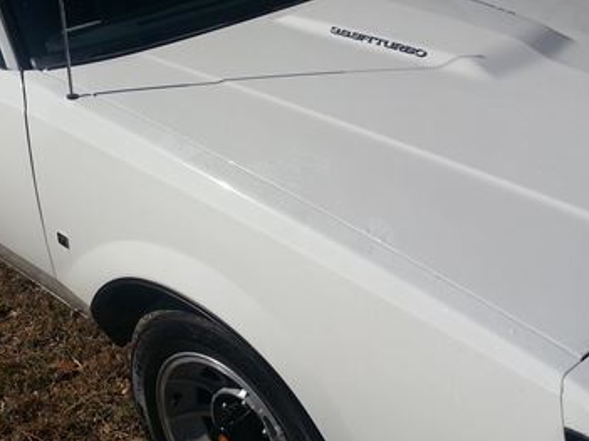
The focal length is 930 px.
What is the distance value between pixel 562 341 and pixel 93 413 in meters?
1.80

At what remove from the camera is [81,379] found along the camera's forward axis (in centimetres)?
315

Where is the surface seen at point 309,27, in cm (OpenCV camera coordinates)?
(5, -58, 279)

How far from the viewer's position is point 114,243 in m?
2.36

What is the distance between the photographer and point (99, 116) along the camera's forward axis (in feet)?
7.70

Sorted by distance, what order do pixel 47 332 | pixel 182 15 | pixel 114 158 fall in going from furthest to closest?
pixel 47 332
pixel 182 15
pixel 114 158

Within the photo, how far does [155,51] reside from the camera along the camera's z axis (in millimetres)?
2669

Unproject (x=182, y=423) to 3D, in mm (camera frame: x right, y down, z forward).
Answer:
(-295, 529, 2462)

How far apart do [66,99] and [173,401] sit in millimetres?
841

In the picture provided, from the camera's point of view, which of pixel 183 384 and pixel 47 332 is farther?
pixel 47 332

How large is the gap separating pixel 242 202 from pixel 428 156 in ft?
1.43

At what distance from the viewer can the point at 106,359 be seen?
3.23 meters

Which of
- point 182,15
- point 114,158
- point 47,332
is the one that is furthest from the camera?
point 47,332

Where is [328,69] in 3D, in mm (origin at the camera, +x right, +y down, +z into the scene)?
(91, -411, 2539)

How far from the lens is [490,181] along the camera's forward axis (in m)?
2.03

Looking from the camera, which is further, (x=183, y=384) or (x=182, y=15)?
(x=182, y=15)

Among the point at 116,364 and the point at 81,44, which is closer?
the point at 81,44

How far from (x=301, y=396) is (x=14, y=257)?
1.31 metres

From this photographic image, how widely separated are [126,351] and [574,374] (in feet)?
6.31

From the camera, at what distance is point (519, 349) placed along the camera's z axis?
64.6 inches

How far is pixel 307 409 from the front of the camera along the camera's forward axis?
1.98m

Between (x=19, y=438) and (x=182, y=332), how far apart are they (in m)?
0.99

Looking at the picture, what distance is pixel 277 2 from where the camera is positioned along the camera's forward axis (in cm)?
297
